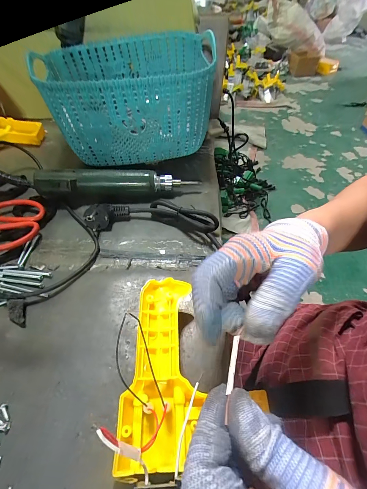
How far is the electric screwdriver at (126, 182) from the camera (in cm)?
39.0
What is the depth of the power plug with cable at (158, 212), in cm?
35.3
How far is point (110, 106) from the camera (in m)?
0.383
